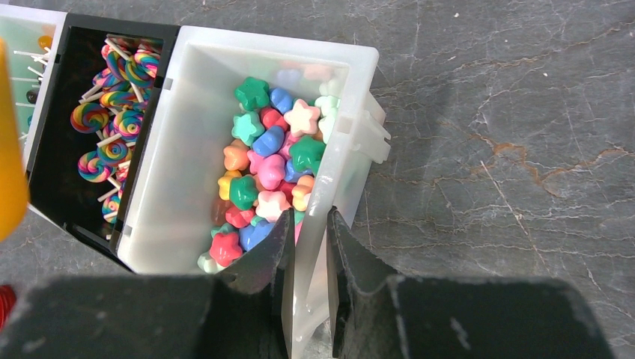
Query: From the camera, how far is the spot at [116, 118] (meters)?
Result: 0.260
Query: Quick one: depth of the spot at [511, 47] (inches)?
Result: 7.3
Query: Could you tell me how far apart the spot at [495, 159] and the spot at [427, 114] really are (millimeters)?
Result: 48
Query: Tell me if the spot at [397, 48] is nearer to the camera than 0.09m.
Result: no
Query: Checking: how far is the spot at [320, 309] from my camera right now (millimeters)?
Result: 185
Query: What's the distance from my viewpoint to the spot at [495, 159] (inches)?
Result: 7.2
